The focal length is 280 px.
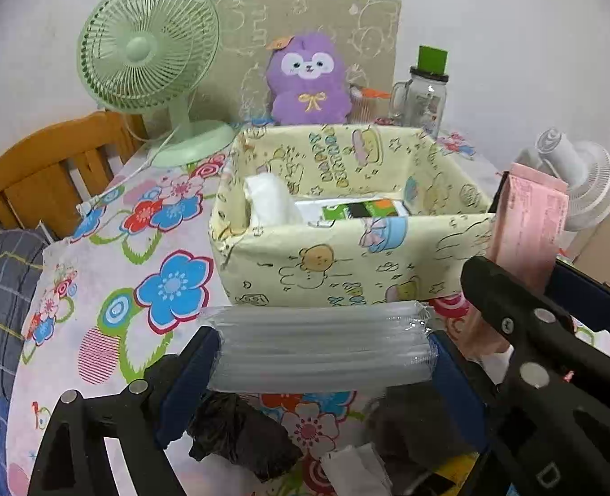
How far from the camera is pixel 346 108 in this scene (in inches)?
17.25

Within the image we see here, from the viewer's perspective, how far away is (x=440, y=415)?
0.414 feet

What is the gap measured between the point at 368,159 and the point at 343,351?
0.732 ft

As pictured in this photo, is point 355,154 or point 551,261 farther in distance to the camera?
point 355,154

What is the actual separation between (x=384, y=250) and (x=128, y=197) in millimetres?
383

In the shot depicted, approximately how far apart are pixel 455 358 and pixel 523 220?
58 millimetres

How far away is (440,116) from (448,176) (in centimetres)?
29.5

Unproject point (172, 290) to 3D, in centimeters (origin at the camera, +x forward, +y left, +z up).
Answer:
(23.9, 12.7, -4.0)

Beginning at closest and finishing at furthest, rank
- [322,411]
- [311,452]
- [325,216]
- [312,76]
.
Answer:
1. [311,452]
2. [322,411]
3. [325,216]
4. [312,76]

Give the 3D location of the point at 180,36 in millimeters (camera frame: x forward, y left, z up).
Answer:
(249, 164, 272)

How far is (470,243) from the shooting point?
168mm

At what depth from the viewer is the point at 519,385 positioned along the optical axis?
40 millimetres

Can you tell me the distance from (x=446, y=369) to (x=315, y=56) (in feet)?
1.63

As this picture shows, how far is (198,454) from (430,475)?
148mm

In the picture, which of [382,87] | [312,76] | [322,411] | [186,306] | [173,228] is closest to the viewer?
[322,411]

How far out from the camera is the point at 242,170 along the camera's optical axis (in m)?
0.23

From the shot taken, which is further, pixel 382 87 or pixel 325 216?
pixel 382 87

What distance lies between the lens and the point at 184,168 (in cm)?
40.7

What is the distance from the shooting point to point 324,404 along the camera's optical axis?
169 millimetres

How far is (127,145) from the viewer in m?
0.50

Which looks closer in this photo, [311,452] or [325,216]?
[311,452]

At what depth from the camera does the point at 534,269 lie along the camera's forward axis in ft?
0.28

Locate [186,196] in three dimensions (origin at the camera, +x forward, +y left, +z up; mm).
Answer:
(348, 162, 70)
